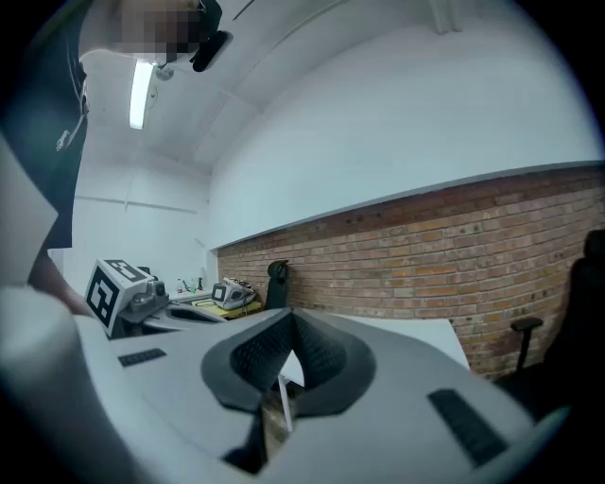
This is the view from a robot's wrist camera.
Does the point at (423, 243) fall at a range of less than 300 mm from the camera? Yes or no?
No
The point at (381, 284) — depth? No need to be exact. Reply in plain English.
I'd estimate 763 mm.
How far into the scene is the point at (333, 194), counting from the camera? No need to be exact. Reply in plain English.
That's 842 mm.
